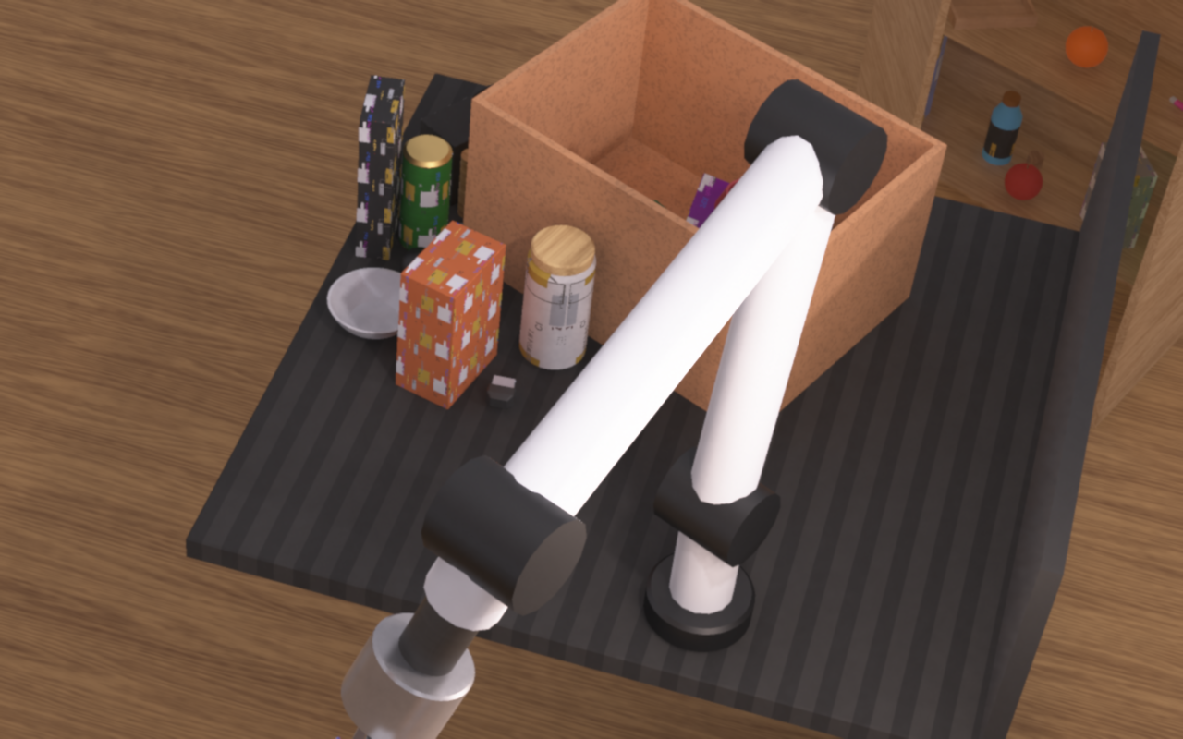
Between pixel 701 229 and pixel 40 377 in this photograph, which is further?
pixel 40 377

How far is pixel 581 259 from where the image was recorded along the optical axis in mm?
2462

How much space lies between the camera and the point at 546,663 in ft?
10.915

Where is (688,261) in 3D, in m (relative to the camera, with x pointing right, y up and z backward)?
(0.074, 0.083, -1.859)

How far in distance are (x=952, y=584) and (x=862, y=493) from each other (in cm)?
14.0

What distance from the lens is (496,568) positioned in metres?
1.687

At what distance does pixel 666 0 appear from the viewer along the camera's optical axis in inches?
105.50

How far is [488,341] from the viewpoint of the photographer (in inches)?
99.54

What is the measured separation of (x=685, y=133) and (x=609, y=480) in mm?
507

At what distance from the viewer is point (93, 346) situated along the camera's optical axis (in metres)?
3.676

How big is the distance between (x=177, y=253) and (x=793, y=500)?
1.656m

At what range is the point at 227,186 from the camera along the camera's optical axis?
396.0cm

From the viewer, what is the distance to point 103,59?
416.1 centimetres

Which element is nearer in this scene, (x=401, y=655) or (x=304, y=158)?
(x=401, y=655)

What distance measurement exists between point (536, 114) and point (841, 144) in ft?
2.462

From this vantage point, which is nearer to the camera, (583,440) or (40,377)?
(583,440)

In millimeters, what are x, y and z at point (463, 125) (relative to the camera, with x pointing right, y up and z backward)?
(-143, 272, -2693)
